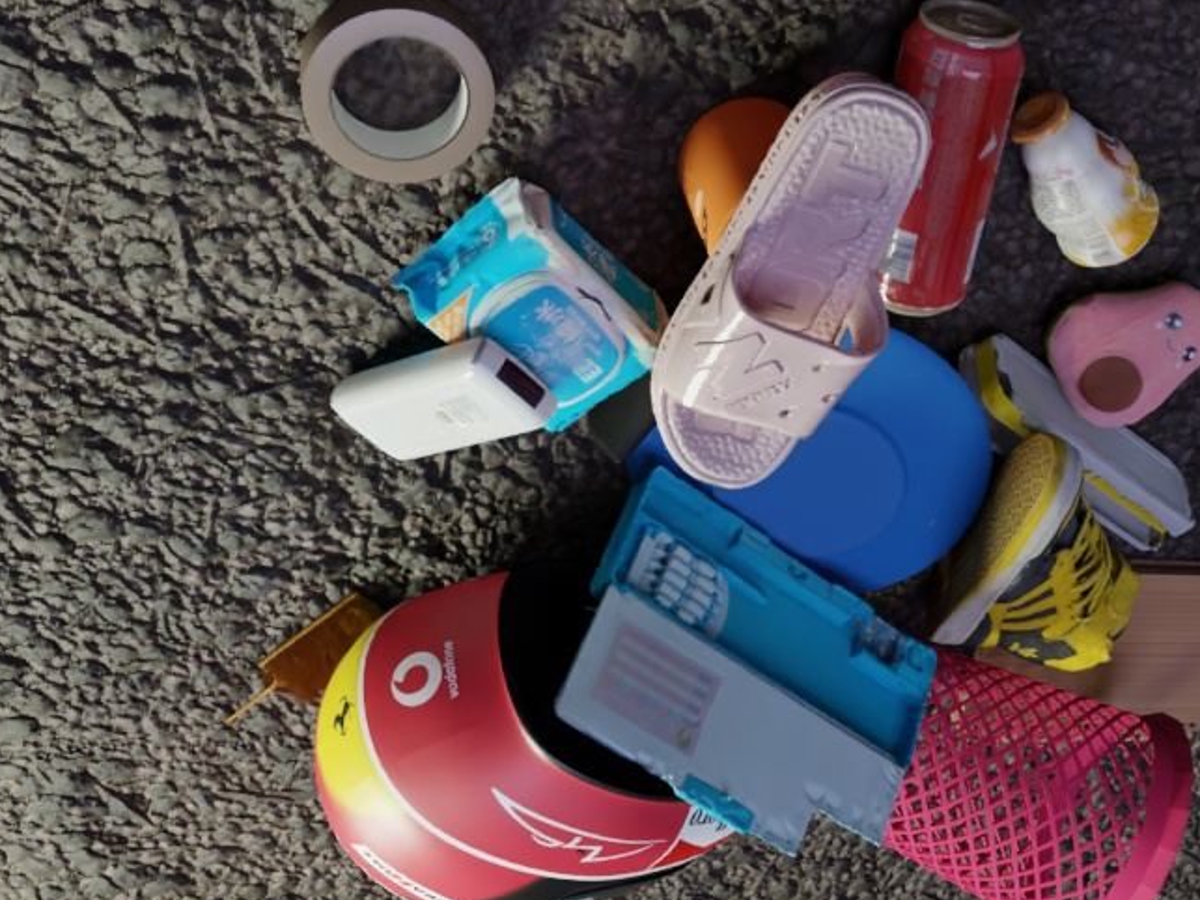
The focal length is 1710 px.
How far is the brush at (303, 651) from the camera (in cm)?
108.4
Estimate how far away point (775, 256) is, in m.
0.829
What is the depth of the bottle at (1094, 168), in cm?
97.6
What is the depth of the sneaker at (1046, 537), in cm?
108.4
